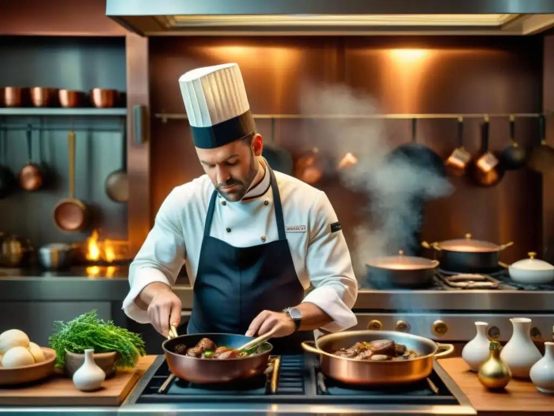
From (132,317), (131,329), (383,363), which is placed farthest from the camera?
(131,329)

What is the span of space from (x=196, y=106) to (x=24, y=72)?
2322 mm

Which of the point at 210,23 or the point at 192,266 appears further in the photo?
the point at 210,23

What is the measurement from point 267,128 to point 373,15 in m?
1.32

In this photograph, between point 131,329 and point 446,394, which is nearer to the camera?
point 446,394

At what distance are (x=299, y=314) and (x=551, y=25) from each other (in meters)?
2.06

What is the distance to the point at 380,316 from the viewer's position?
3.45 m

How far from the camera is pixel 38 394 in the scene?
1845mm

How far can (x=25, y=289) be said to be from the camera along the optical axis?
3592 millimetres

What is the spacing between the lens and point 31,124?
162 inches

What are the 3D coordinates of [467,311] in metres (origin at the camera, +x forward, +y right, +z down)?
(3.47, 0.97, 0.52)

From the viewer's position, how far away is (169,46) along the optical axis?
409 centimetres

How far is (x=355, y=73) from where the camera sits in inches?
160

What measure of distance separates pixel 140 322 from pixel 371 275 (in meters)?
1.51

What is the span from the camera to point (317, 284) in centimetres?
250

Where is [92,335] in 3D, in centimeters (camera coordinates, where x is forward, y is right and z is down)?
(203, -55, 38)

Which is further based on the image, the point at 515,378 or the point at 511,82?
the point at 511,82

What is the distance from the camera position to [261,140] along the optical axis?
238 cm

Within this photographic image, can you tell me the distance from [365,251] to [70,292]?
1.71m

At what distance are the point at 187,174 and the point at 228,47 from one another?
0.80 m

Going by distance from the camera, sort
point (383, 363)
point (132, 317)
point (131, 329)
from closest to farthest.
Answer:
1. point (383, 363)
2. point (132, 317)
3. point (131, 329)

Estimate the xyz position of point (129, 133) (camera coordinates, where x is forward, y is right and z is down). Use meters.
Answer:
(3.79, -0.82, -0.41)

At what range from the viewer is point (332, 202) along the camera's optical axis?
13.6ft
